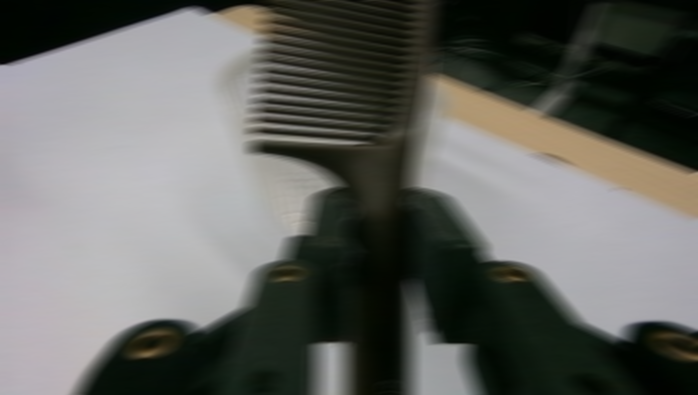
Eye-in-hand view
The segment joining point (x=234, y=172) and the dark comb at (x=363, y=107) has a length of 0.24 m.
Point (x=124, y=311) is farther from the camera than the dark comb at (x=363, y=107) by 0.13 m.
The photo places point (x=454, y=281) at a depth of 0.07 m.
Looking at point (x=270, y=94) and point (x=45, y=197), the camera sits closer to point (x=270, y=94).
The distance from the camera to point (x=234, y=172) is 0.30 m.
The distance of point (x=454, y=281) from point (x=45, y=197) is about 0.33 m.
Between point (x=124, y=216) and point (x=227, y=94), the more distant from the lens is point (x=124, y=216).
